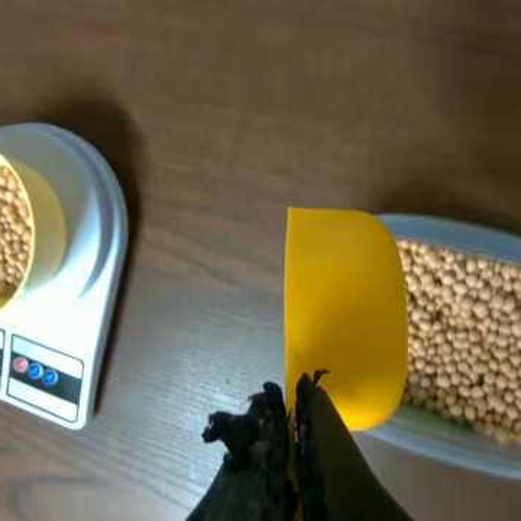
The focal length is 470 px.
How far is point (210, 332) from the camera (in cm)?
35.0
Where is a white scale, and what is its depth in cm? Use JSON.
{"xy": [25, 356], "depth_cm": 36.6}
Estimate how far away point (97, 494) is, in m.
0.381
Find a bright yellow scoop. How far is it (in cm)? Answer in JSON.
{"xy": [343, 269], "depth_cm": 11.9}
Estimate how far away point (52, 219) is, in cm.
30.8
